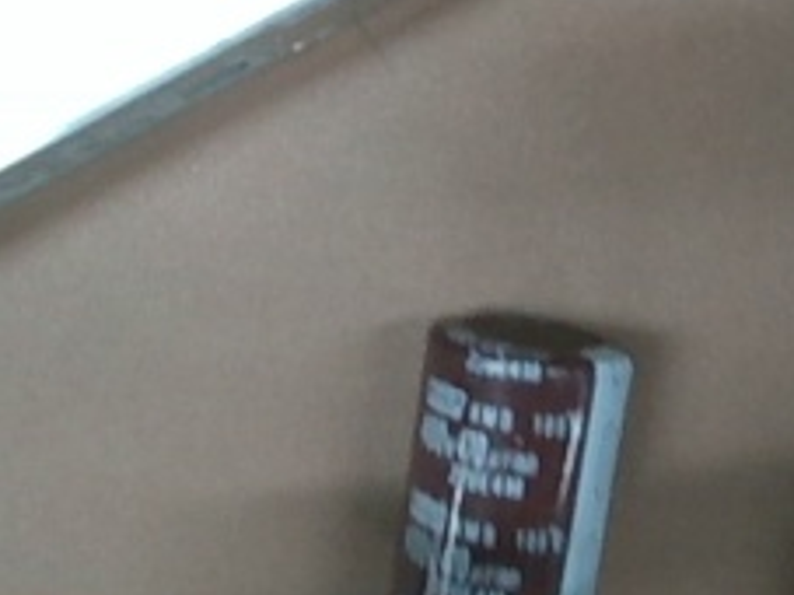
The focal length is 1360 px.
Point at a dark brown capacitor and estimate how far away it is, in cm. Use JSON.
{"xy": [515, 495], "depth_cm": 18.6}
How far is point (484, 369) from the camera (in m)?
0.18
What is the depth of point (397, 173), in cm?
21.0
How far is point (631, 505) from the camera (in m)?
0.21
